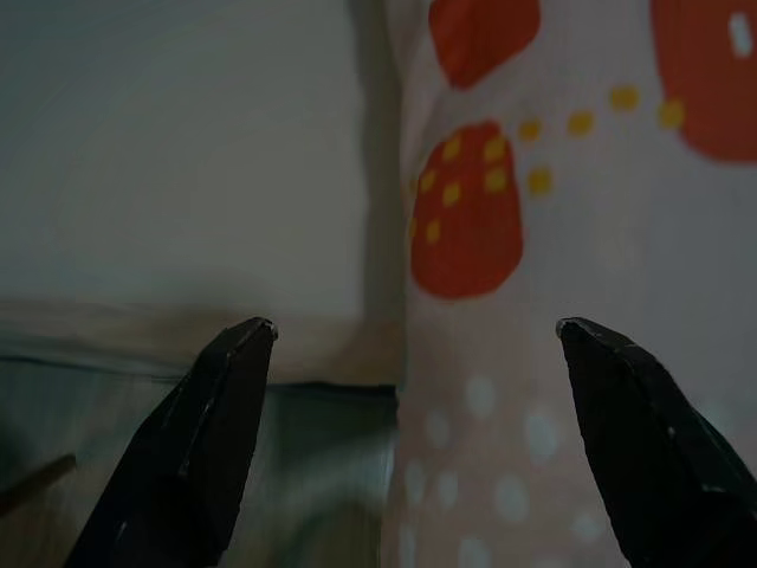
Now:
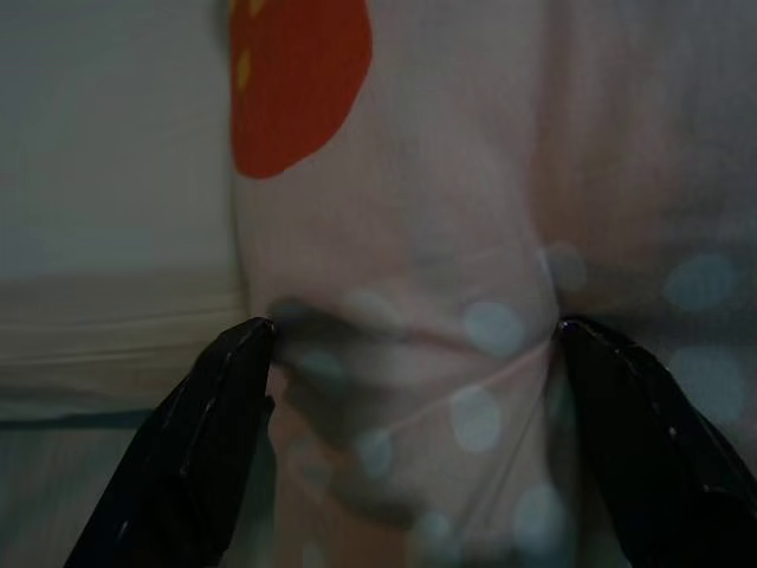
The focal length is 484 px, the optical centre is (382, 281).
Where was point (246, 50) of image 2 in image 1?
[423, 234]
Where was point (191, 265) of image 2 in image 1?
[335, 311]
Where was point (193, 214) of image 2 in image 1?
[339, 277]
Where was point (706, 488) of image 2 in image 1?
on the gripper
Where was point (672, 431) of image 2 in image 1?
on the gripper
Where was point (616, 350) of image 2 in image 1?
on the gripper
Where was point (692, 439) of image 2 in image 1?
on the gripper
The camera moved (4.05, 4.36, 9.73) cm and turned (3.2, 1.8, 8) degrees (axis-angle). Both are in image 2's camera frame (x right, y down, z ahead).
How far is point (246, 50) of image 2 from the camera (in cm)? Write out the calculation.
In image 1: (423, 234)
Lens distortion: small
With the camera's turn undone = (423, 234) rotated by (-3.2, -1.8, -8) degrees = (403, 257)
Disparity in y = 257 − 50 = 207 px
Pixels from centre = 257 − 281 = -24 px
Depth = (focal length × move down − pixels from centre × move ahead) / disparity = (484 × 4.36 − (-24) × 9.73) / 207 = (2110.24 − (-233.52)) / 207 = 2343.76 / 207 = 11.3 cm
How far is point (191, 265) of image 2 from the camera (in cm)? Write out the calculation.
In image 1: (335, 311)
Lens distortion: small
With the camera's turn undone = (335, 311) rotated by (-3.2, -1.8, -8) degrees = (326, 346)
Disparity in x = 326 − 191 = 135 px
Pixels from centre = 326 − 382 = -56 px
Depth = (focal length × move right − pixels from centre × move ahead) / disparity = (484 × 4.05 − (-56) × 9.73) / 135 = (1960.2 − (-544.88)) / 135 = 2505.08 / 135 = 18.6 cm
